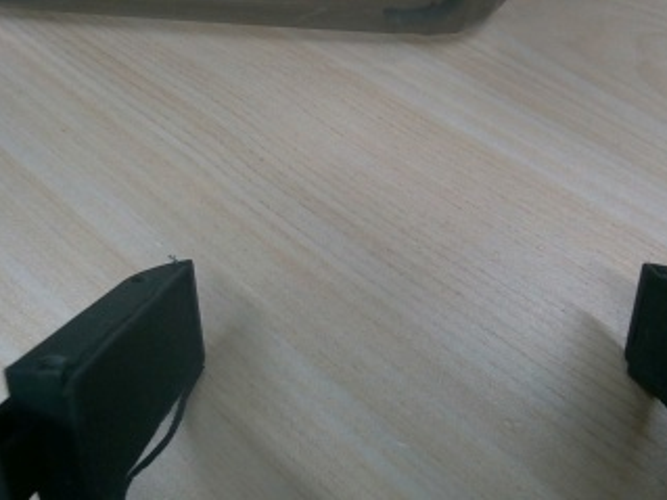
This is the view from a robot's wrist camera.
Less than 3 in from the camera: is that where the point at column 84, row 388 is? yes
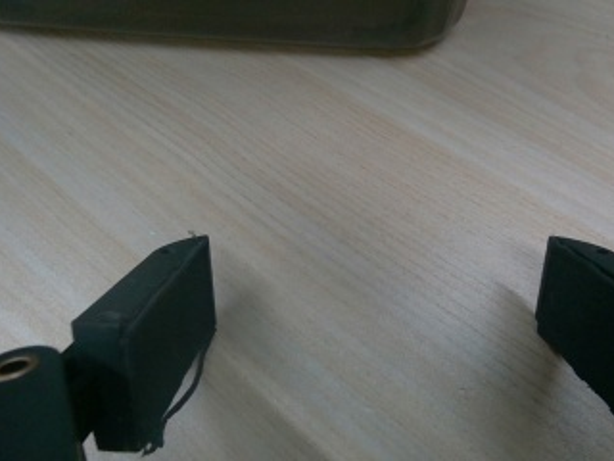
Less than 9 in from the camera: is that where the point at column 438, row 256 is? yes
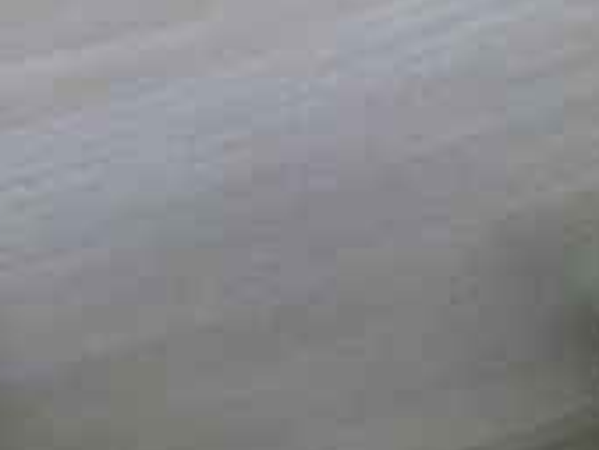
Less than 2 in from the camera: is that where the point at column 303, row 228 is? no
